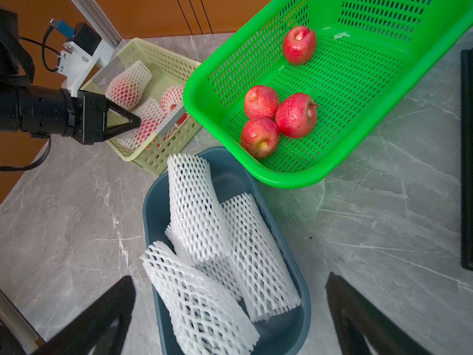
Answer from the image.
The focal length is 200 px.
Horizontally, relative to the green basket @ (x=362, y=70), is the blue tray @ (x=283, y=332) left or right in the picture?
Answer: Left
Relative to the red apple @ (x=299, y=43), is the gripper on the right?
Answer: No
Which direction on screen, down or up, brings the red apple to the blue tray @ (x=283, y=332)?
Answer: Down
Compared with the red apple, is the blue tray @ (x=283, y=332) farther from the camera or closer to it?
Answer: Closer
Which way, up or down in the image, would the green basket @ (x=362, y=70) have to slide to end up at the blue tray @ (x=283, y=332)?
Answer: Down
